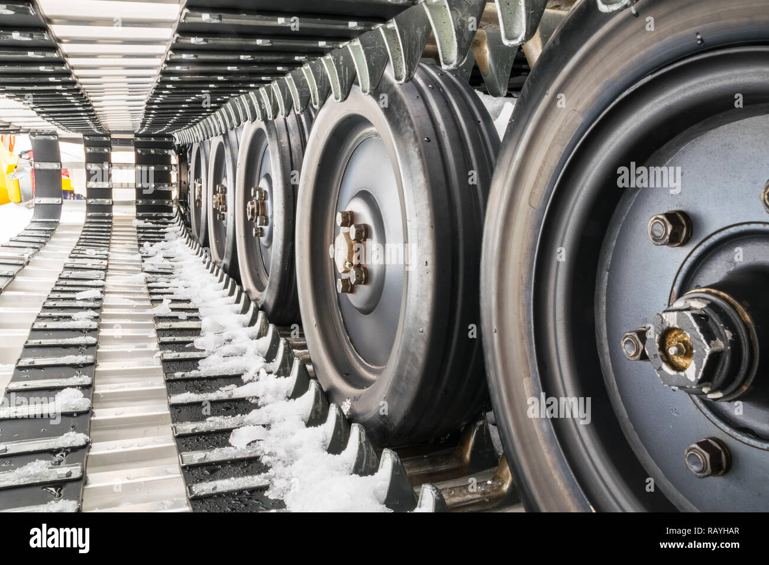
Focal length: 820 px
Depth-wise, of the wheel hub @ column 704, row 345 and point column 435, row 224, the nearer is the wheel hub @ column 704, row 345.
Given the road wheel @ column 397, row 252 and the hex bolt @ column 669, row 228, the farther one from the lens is the road wheel.
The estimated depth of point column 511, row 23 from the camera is 62.6 centimetres.
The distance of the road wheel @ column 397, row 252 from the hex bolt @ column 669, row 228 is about 41.4 centimetres.
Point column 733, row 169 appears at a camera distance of 51.3 centimetres.
